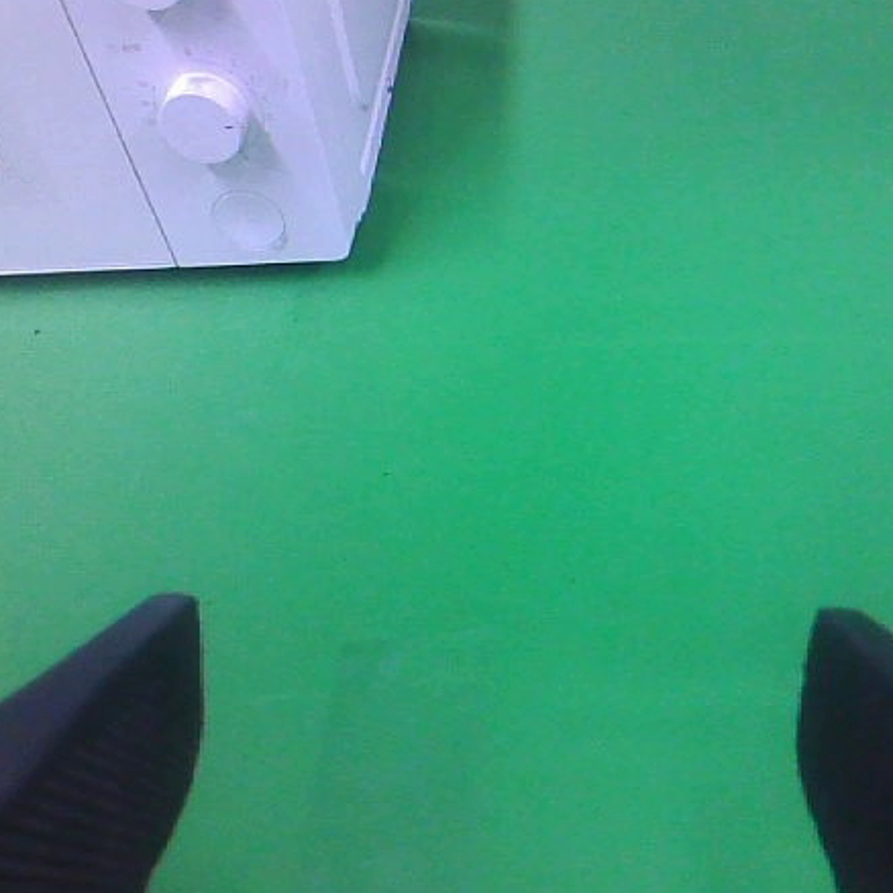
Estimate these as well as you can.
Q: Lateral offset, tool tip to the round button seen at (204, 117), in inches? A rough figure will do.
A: Left 5 in.
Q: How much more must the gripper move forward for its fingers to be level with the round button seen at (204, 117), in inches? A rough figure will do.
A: 14 in.
